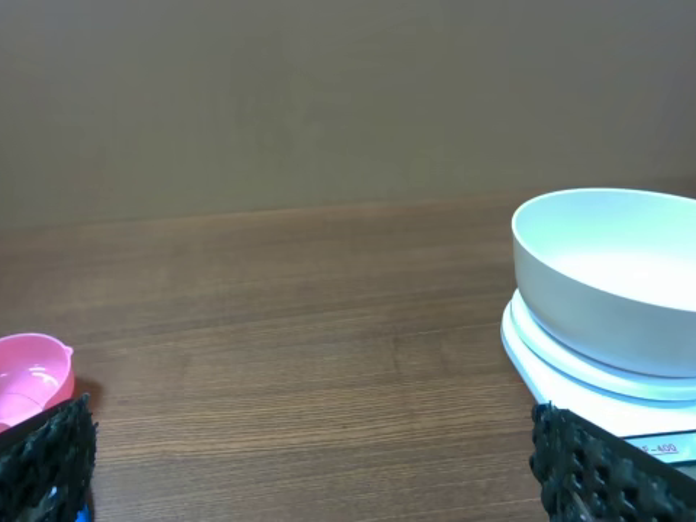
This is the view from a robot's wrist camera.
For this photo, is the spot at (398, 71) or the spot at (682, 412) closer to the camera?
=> The nearer one is the spot at (682, 412).
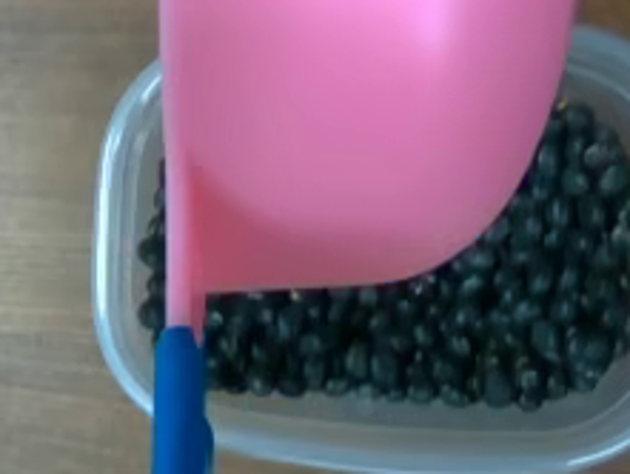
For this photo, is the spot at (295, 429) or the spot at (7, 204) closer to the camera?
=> The nearer one is the spot at (295, 429).
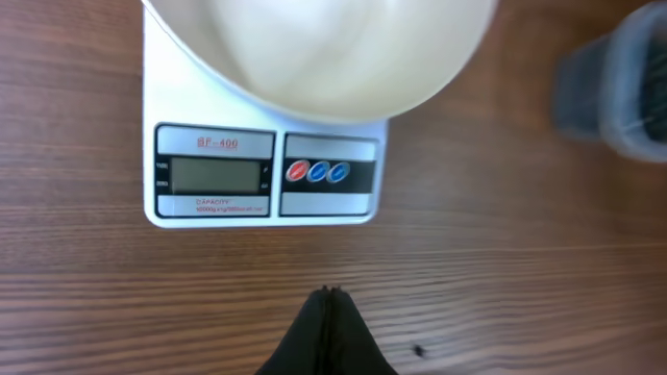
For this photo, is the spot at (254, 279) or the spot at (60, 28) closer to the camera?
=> The nearer one is the spot at (60, 28).
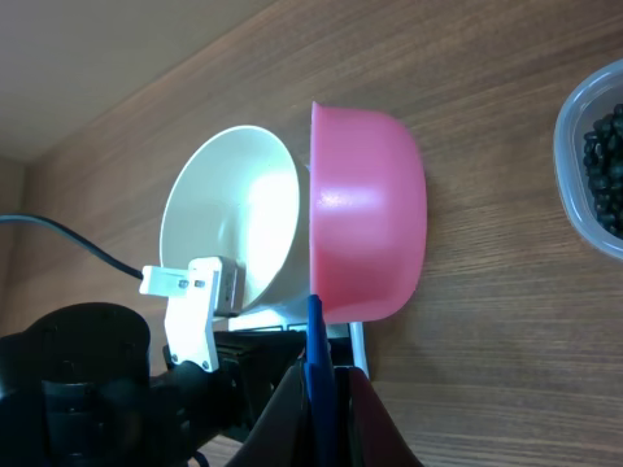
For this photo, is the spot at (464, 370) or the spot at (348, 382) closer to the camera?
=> The nearer one is the spot at (348, 382).
